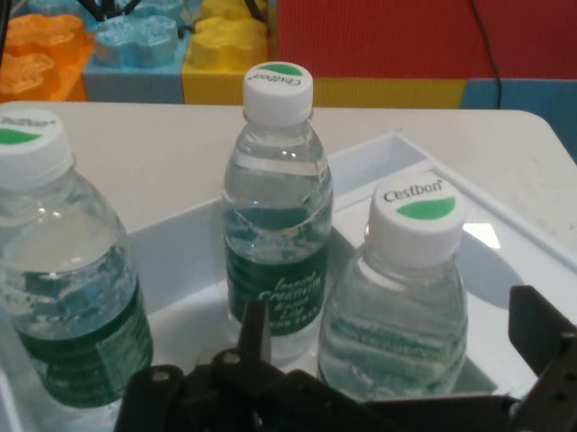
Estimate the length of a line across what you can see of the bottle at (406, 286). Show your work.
Actual span ≈ 4.7 cm
Edge pixels: (336, 283), (463, 289)
Span in the image = √((463 - 336)² + (289 - 283)²) = 127 px
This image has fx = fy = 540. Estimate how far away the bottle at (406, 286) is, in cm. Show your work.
Distance = focal length × actual span / span in the image = 540 × 4.7 / 127 = 20.0 cm
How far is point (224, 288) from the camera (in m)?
0.391
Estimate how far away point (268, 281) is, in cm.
29.3
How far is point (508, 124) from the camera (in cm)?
58.5
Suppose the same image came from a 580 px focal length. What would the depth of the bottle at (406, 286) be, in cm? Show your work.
Distance = focal length × actual span / span in the image = 580 × 4.7 / 127 = 21.5 cm
